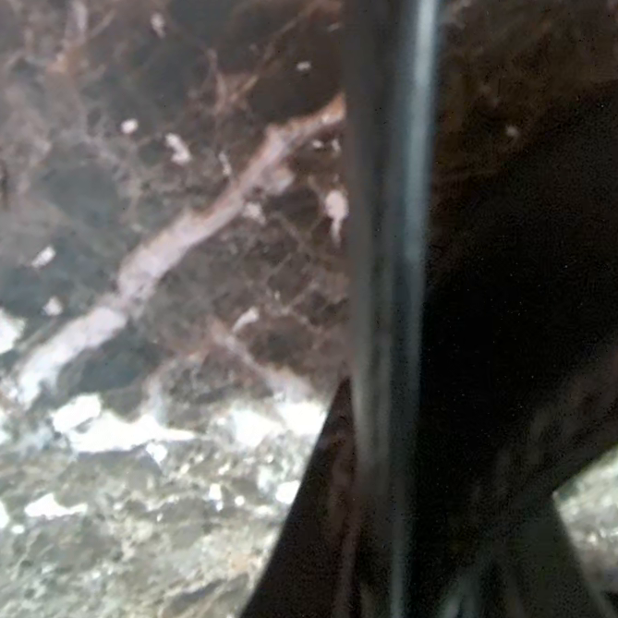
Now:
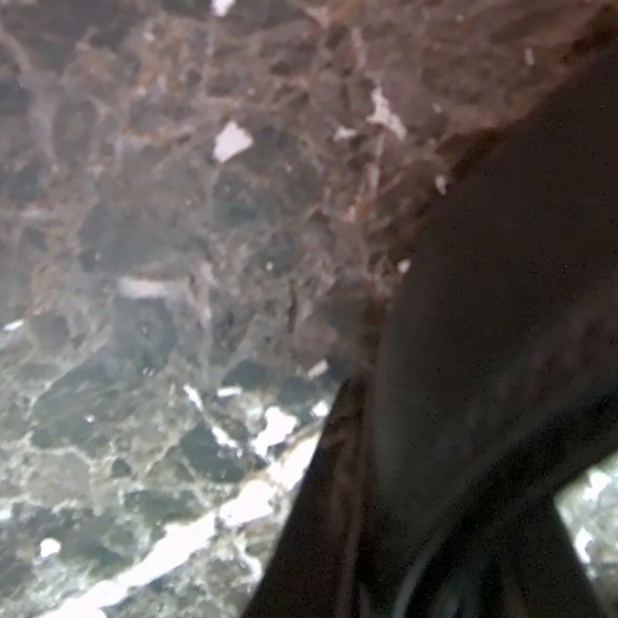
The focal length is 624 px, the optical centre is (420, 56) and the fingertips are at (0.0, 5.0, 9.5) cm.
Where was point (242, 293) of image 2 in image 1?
out of view
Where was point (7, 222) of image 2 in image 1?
out of view
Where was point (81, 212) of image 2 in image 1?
out of view
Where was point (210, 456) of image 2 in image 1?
out of view
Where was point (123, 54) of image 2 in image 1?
out of view
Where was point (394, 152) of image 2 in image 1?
out of view
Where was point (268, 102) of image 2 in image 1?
out of view
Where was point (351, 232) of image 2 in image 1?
[62, 85]
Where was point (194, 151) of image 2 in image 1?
out of view
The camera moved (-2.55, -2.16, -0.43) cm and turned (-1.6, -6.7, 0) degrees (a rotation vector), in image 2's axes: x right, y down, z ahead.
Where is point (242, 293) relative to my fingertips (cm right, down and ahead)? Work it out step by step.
Match in image 1: out of view, so can't triangulate
Depth ≈ 9.1 cm
Right of the camera ≈ -2.6 cm
Down from the camera ≈ 3.3 cm
From the fingertips = (right, down, depth) - fingertips = (-2.6, 3.3, 9.1) - (0.0, 5.0, 9.5) = (-2.6, -1.7, -0.4) cm
Between the fingers? maybe
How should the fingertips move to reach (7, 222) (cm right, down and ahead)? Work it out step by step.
Match in image 1: out of view, so can't triangulate
Depth ≈ 8.9 cm
Right of the camera ≈ -5.9 cm
Down from the camera ≈ 2.2 cm
From the fingertips = (right, down, depth) - fingertips = (-5.9, 2.2, 8.9) - (0.0, 5.0, 9.5) = (-5.9, -2.8, -0.6) cm
Between the fingers? no
